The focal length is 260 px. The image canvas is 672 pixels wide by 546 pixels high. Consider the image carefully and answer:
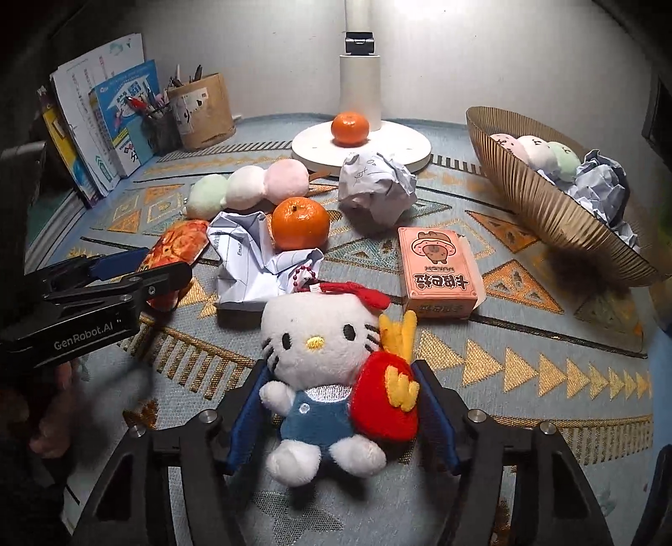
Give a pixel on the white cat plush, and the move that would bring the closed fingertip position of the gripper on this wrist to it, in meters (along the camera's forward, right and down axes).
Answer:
[323, 369], offset (-0.034, -0.007, -0.009)

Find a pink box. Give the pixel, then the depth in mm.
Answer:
[438,269], 137 mm

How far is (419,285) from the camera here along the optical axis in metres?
0.132

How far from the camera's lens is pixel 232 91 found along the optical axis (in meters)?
0.307

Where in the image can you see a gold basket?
(545, 210)

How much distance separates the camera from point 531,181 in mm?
119

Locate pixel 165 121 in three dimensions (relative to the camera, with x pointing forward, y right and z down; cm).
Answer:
(30.2, -31.0, -31.5)

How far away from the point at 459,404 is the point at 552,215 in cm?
13.8

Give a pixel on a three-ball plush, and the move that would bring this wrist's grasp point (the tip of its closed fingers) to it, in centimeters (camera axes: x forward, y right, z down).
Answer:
(248, 187), offset (6.0, -7.6, -12.7)

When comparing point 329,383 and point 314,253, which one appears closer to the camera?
point 329,383

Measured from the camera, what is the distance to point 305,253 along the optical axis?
0.467ft

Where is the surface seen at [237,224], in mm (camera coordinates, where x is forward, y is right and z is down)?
(143, -61, -44)

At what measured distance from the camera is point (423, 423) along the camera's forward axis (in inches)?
3.59

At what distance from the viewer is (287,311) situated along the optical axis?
10.6 centimetres

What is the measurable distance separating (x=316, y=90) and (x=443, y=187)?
252mm

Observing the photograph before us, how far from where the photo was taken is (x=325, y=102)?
0.306 meters

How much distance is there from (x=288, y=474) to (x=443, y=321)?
11.3 cm

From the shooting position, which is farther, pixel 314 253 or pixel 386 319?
pixel 314 253

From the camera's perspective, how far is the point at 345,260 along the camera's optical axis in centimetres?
17.0

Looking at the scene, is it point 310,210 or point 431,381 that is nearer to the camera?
point 431,381

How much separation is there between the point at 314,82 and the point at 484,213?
0.302 meters
